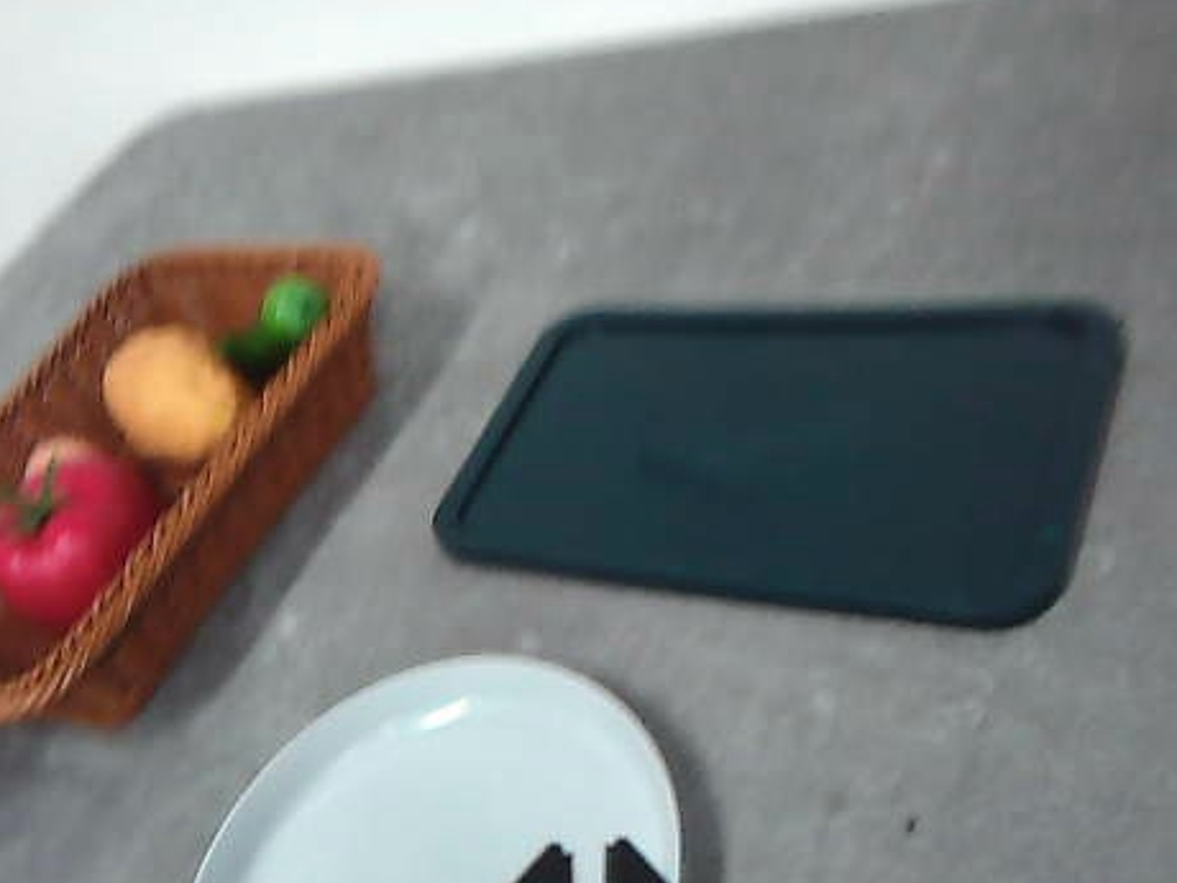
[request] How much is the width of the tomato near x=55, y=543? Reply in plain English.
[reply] Approximately 5.5 centimetres.
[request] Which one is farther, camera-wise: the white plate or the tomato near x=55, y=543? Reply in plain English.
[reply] The tomato sits farther back.
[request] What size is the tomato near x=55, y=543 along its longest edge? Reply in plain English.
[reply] 7.9 centimetres end to end.
